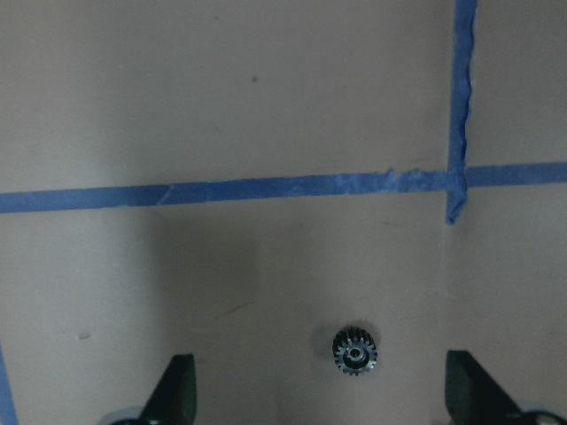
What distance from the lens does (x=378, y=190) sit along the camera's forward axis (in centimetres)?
19.7

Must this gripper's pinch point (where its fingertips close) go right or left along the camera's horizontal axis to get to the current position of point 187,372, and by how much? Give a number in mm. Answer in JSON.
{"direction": "left", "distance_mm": 45}

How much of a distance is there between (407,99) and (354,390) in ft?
0.502

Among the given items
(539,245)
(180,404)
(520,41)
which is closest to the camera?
(180,404)

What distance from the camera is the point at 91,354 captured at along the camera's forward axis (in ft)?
0.718

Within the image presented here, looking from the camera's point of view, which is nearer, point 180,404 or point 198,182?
point 180,404

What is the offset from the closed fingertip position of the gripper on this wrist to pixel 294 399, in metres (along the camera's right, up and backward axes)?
(-0.008, -0.044, -0.063)

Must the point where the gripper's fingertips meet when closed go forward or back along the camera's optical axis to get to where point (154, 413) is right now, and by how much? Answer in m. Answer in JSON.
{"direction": "back", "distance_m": 0.050}

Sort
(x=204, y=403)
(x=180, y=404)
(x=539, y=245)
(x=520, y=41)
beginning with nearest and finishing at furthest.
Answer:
(x=180, y=404), (x=520, y=41), (x=539, y=245), (x=204, y=403)

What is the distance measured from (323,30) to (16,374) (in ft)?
0.781

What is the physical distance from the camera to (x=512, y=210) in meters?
0.199

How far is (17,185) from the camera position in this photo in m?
0.199

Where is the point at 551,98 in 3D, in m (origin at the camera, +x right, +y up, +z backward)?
(0.122, 0.053, -0.187)

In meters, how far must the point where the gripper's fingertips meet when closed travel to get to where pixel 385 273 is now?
0.066

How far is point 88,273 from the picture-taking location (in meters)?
0.208

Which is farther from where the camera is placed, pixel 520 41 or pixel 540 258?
pixel 540 258

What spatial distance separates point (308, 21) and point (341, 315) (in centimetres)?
14.2

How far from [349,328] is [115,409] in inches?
5.37

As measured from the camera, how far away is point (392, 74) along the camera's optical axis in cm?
18.6

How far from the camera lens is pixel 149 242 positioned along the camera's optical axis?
0.671 ft

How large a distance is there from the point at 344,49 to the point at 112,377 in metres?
0.205

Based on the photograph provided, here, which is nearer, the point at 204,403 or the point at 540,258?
the point at 540,258

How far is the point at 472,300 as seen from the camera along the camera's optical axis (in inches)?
8.24

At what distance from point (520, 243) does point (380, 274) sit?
0.230 feet

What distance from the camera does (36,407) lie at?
227 mm

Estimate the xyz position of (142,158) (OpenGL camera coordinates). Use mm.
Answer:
(-68, 26, -195)

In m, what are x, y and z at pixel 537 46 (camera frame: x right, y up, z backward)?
(0.112, 0.075, -0.183)
